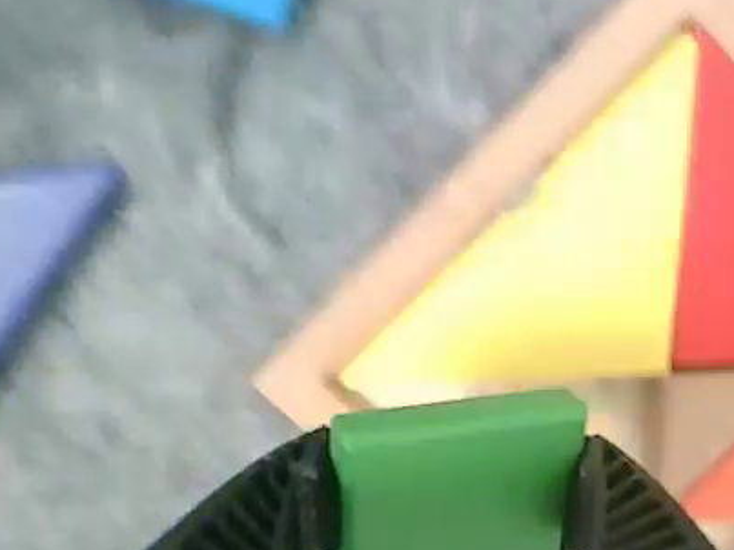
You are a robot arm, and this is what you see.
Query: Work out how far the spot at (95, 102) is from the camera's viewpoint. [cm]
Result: ~16.5 centimeters
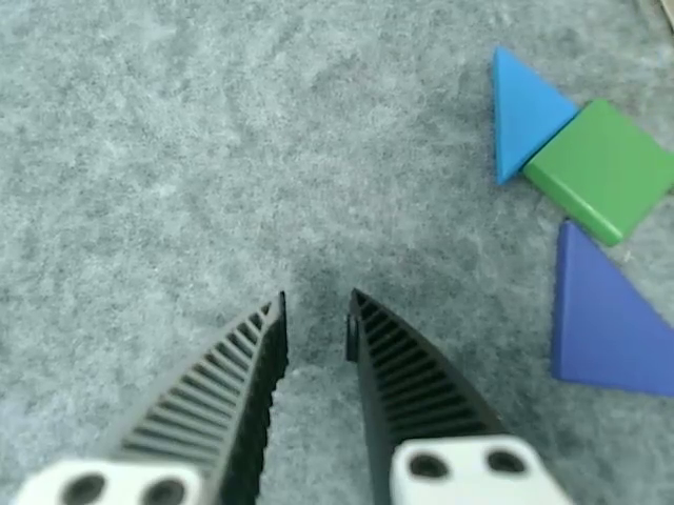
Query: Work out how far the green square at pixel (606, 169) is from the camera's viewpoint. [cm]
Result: ~14.4 centimeters
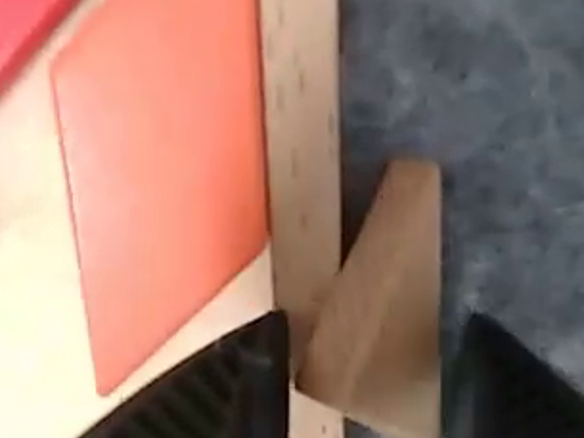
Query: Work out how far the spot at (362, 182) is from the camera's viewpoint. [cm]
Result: ~11.8 centimeters
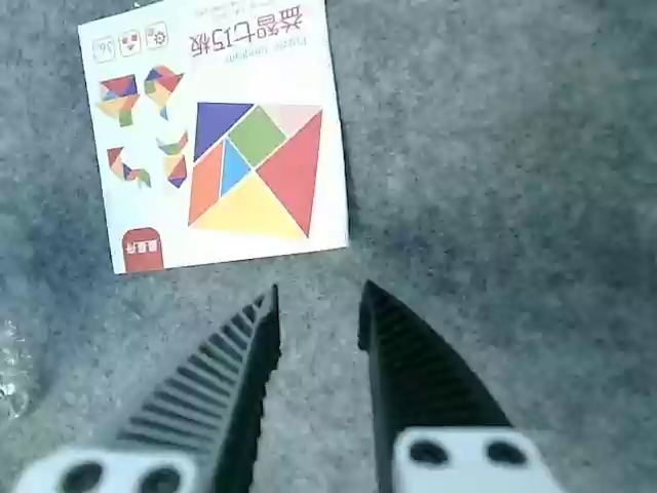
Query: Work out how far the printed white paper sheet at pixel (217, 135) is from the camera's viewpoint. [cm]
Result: ~17.7 centimeters
